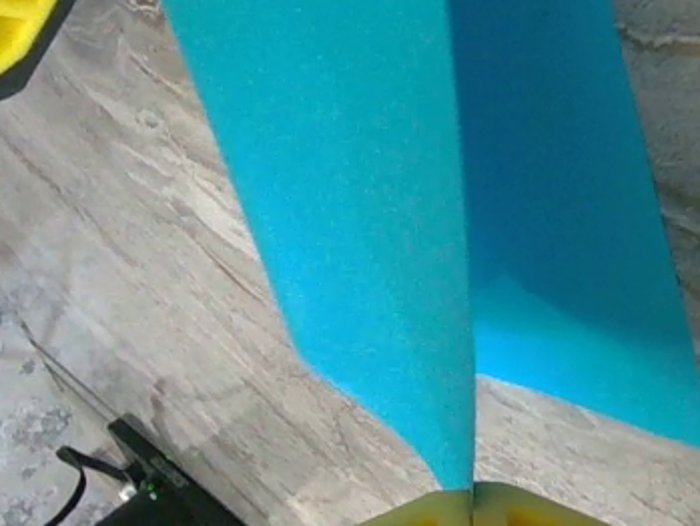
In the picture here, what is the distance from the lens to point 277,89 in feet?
0.417

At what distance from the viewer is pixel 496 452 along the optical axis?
149 mm

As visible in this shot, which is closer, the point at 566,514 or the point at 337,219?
the point at 566,514

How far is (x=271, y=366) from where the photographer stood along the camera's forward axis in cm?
22.9

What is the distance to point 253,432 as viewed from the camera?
28.9cm

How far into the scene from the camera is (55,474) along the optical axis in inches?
30.16

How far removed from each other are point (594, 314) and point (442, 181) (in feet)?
0.085

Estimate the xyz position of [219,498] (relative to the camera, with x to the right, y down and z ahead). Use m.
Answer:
(-0.067, 0.123, 0.430)

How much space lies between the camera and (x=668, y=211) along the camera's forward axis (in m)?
0.083

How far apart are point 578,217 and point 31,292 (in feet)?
1.694

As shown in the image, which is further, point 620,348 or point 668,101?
point 620,348

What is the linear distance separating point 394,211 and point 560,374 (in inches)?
1.35

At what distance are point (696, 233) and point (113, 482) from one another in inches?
21.90

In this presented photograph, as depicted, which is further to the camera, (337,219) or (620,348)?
(337,219)

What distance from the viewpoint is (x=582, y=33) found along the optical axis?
0.253ft

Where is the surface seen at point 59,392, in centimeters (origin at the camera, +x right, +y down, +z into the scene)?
(-25.9, 11.6, 75.2)

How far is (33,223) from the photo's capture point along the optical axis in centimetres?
40.4

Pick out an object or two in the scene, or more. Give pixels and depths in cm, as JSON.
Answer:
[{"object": "paper", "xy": [341, 89], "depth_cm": 11.1}]
